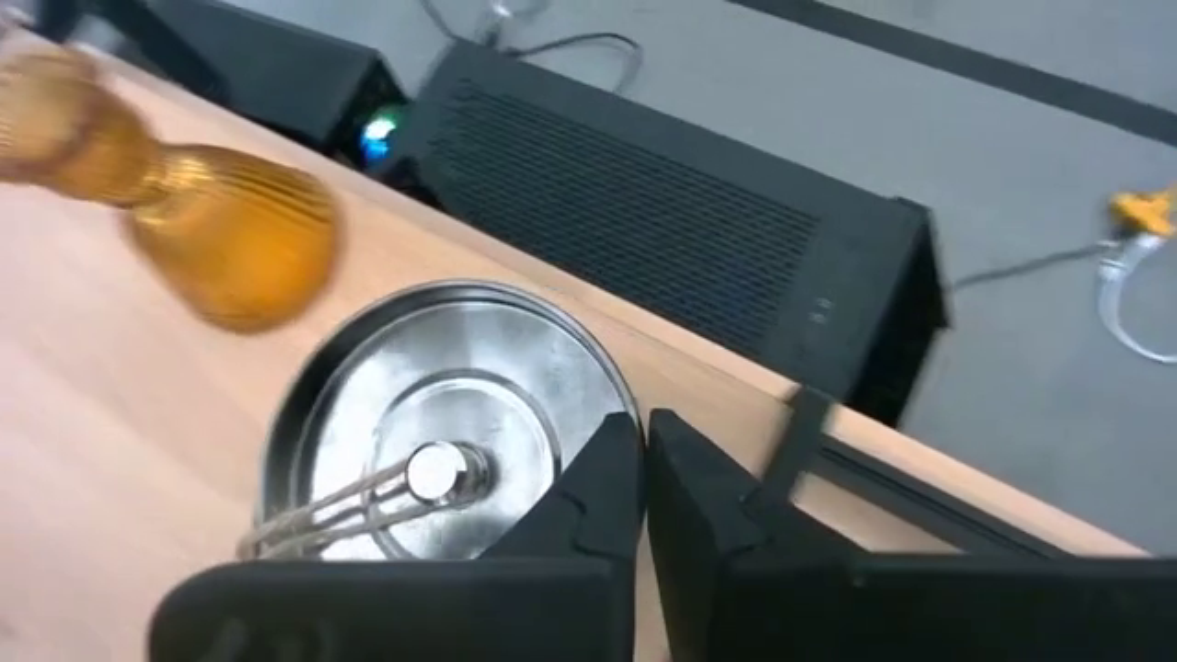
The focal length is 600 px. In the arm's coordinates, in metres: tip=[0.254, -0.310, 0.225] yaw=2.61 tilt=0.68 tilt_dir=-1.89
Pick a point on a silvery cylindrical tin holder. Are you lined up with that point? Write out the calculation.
Silvery cylindrical tin holder: at (464, 383)
Spot straight below the gripper: (661, 472)
Offset right in the picture ≈ -0.038 m
Offset up in the picture ≈ 0.014 m
Picture right, in the arm's axes = (cos(yaw), sin(yaw)) = (cos(2.61), sin(2.61)) = (-0.862, 0.507)
Picture up, in the arm's axes = (-sin(yaw), cos(yaw)) = (-0.507, -0.862)
Move = offset right × picture right + offset up × picture up = -0.038 × (-0.862, 0.507) + 0.014 × (-0.507, -0.862) = (0.026, -0.031) m
Goal = tip + move = (0.254, -0.310) + (0.026, -0.031) = (0.280, -0.341) m
Distance to move = √(0.026² + (-0.031)²) = 0.040 m
Lined up (within 0.02 m)? 0.040 ≥ 0.02, so no
